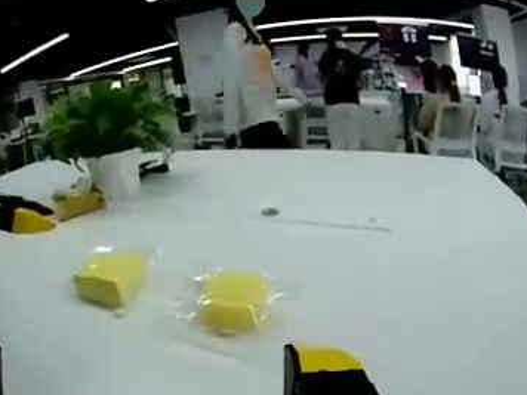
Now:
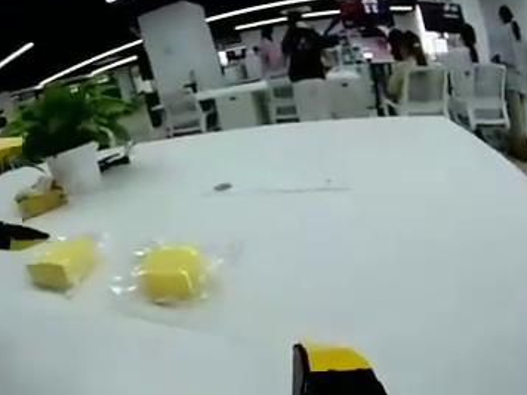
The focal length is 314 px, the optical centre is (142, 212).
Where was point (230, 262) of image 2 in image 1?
[285, 296]
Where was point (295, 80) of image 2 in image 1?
[330, 103]
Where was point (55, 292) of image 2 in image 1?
[104, 308]
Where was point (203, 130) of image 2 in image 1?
[236, 143]
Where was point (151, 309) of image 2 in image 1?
[211, 340]
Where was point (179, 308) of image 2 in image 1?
[241, 341]
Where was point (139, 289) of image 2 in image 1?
[199, 317]
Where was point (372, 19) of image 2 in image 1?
[411, 49]
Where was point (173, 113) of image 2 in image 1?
[204, 121]
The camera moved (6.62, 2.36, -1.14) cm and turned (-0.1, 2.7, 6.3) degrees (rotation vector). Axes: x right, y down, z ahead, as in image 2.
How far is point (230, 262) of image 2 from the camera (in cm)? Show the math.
Match in image 1: (285, 296)
Lens distortion: too large to triangulate
Depth ≈ 38.3 cm
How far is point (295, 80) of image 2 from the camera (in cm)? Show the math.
Match in image 1: (330, 103)
Lens distortion: too large to triangulate
Depth ≈ 244.1 cm
